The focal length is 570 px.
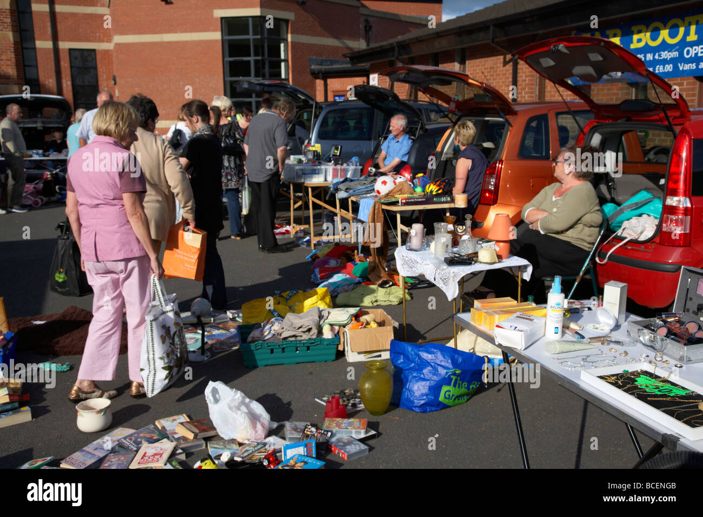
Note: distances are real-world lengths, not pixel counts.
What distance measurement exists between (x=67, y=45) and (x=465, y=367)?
29.2m

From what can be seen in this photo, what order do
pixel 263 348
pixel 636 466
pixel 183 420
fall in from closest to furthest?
1. pixel 636 466
2. pixel 183 420
3. pixel 263 348

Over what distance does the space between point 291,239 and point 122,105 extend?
19.8 feet

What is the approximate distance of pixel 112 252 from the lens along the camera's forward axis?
398 cm

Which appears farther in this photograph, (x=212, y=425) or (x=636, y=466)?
(x=212, y=425)

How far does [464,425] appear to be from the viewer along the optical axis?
12.8ft

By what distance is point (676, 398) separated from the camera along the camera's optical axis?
232cm

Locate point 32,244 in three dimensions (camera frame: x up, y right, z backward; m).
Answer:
(0.24, -5.49, -9.84)

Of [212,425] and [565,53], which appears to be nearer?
[212,425]

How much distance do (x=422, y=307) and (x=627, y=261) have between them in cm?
216

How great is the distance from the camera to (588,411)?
4.08 meters

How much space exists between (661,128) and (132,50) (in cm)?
2275

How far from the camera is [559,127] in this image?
7312 mm

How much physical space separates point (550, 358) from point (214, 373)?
2964mm

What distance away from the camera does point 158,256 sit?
4.49 meters

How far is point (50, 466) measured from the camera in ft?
11.2

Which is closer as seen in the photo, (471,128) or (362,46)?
(471,128)

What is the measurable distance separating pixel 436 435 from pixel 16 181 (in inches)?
518

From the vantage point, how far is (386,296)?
6.41 meters

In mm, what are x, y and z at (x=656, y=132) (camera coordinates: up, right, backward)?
(2185, 5295, -9938)

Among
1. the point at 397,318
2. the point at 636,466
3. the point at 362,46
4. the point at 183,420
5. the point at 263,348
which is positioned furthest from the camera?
the point at 362,46

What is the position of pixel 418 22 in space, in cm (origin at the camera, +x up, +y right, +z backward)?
(1237, 353, -2997)

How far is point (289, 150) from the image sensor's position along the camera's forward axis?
12281 millimetres
